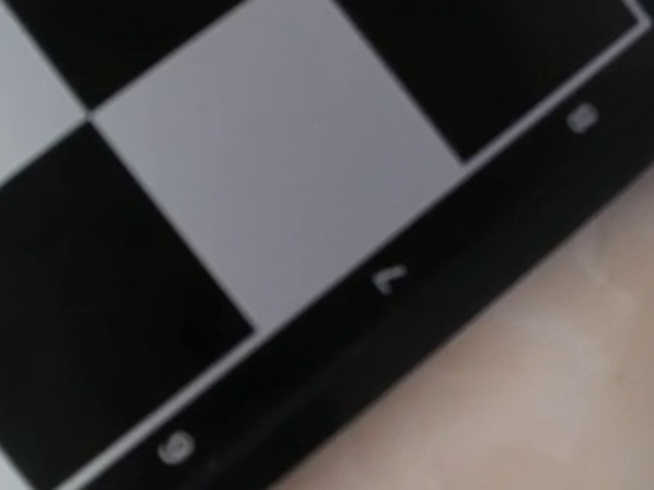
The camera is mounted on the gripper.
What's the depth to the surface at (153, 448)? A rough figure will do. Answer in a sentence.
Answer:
That's 10 centimeters.
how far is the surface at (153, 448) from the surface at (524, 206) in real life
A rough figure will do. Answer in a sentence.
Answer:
That's roughly 5 centimeters.
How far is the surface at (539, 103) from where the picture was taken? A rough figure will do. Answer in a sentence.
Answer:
I'd estimate 11 centimeters.
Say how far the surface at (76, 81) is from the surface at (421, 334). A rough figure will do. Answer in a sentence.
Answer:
I get 5 centimeters.
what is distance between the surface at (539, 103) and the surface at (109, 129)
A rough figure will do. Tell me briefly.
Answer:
roughly 5 centimeters
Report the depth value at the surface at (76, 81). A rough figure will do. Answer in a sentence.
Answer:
The surface at (76, 81) sits about 11 centimeters away.
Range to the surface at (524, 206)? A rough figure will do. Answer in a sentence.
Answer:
It's about 11 centimeters away.
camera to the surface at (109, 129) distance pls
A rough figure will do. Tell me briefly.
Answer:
Depth: 11 centimeters.
